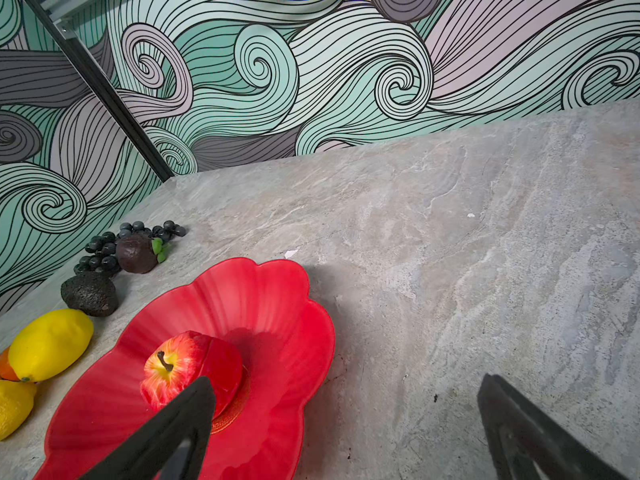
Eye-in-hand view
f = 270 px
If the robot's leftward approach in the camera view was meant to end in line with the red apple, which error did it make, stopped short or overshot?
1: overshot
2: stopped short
2: stopped short
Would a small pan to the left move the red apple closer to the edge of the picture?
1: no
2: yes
1: no
